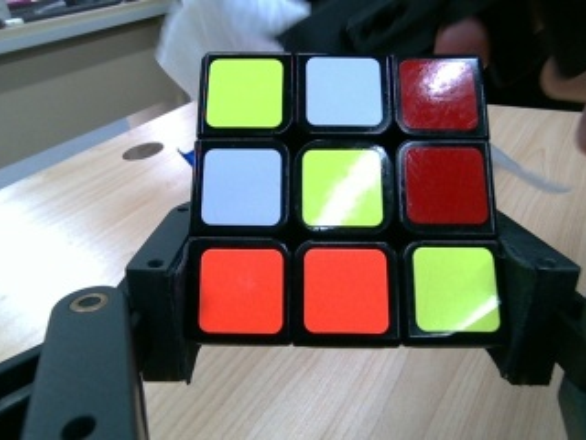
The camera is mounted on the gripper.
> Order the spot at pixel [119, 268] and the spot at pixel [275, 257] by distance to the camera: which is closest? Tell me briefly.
The closer one is the spot at pixel [275, 257].
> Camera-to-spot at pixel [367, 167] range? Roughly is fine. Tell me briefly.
It's 8 cm away.
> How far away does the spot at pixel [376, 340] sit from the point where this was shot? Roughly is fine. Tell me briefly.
8 cm or so.
